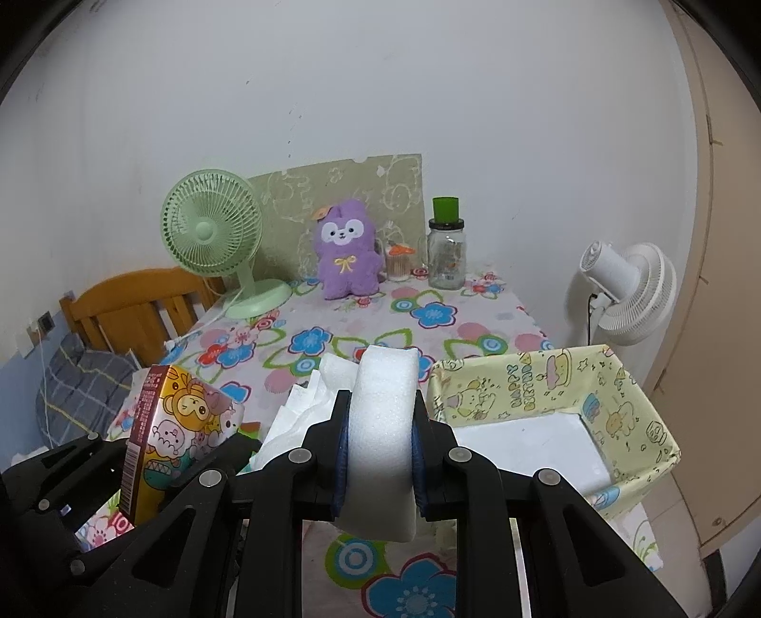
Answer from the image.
<question>Is the purple plush toy at <350, 265> too wide to fit in the gripper, which opens to 270 mm?</question>
<answer>no</answer>
<question>Locate the wooden headboard at <128, 301> first; is the purple plush toy at <350, 265> on its left or right side in the image?</question>
<answer>right</answer>
<question>The green desk fan at <209, 213> is where the purple plush toy at <350, 265> has to end up. Which way does it move, left or right?</question>
<answer>left</answer>
<question>From the camera's view, does the white fan at <624, 318> sit to the right or to the left of the green desk fan at <209, 213>?</question>
<answer>right</answer>
<question>In terms of distance from the camera, is the wooden headboard at <128, 301> closer or farther than the green desk fan at <209, 213>?</question>
<answer>farther</answer>
